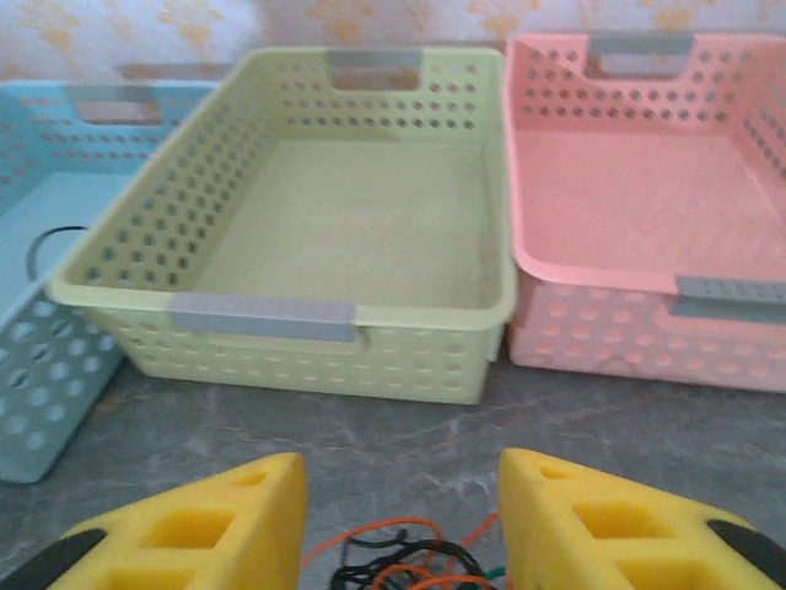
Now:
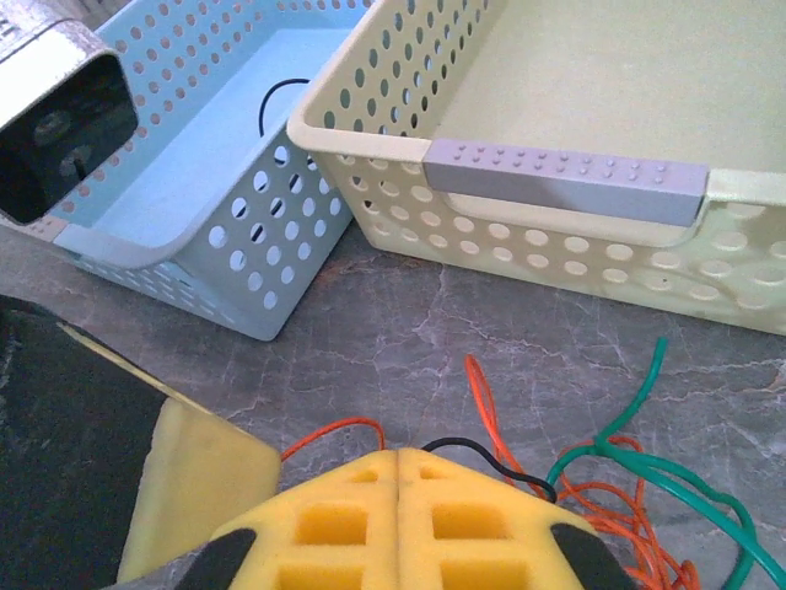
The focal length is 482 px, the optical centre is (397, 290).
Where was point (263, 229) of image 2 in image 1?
[26, 374]
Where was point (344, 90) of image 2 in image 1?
[107, 247]
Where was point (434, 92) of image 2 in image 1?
[201, 237]
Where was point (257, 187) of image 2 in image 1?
[18, 337]
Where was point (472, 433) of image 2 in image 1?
hidden
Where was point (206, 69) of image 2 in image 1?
out of view
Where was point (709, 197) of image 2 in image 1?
[353, 324]
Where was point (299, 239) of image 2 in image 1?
[68, 377]
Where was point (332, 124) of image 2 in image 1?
[94, 277]
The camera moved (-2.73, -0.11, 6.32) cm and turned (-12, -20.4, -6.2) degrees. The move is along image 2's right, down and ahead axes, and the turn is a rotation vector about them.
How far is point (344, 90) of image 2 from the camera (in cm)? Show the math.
In image 1: (107, 247)
Lens distortion: small
With the camera's turn undone = (107, 247) rotated by (12, 20.4, 6.2) degrees = (310, 134)
Shift in y = 134 - 90 = 44 px
Pixels from centre = 134 - 290 = -156 px
Depth = (focal length * move down - pixels from centre * move ahead) / shift = (482 * (-0.11) - (-156) * 6.32) / 44 = (-53.02 - (-985.92)) / 44 = 932.9 / 44 = 21.2 cm
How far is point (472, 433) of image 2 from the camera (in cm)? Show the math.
In image 1: hidden, so can't triangulate
Depth by eye ~ 18.7 cm
